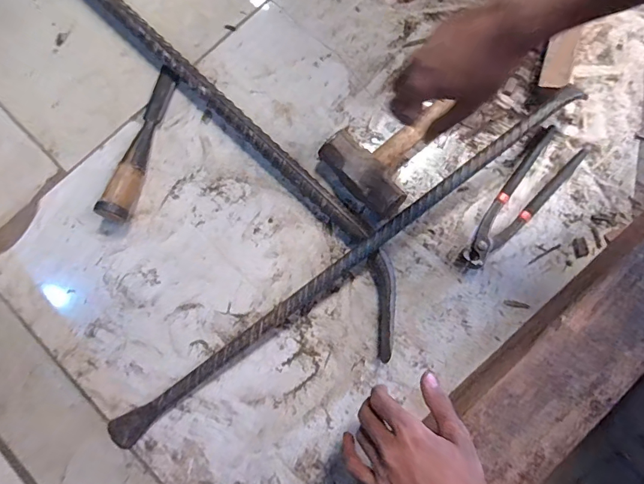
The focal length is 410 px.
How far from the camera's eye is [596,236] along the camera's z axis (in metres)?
0.524

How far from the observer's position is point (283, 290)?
0.516 metres

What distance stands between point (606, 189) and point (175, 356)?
591 millimetres

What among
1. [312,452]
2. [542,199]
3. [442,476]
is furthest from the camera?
[542,199]

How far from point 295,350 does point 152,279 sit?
0.668 feet

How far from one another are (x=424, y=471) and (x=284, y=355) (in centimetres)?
21.8

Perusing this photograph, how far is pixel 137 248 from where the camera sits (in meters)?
0.530

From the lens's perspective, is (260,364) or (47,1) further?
(47,1)

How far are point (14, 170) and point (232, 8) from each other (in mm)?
382

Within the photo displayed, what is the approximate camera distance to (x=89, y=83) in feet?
1.927

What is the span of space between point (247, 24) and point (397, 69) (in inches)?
8.97

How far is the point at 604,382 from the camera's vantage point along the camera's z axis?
36.9 cm

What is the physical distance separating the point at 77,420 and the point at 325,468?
29.6cm

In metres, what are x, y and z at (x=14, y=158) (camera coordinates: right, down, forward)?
(-0.421, -0.113, 0.562)

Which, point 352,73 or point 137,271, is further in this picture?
point 352,73

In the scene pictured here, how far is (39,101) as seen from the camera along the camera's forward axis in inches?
22.91

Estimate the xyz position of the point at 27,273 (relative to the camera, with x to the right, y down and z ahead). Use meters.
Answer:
(-0.381, 0.041, 0.531)

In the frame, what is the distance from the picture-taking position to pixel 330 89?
57.7 centimetres

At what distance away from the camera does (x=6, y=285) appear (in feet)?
1.727

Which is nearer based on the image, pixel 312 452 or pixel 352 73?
pixel 312 452

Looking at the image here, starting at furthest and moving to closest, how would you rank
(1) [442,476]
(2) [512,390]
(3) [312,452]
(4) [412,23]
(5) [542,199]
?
1. (4) [412,23]
2. (5) [542,199]
3. (3) [312,452]
4. (2) [512,390]
5. (1) [442,476]

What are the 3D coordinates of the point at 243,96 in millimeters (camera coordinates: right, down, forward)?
(-109, -201, 572)

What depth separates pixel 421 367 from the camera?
497 millimetres
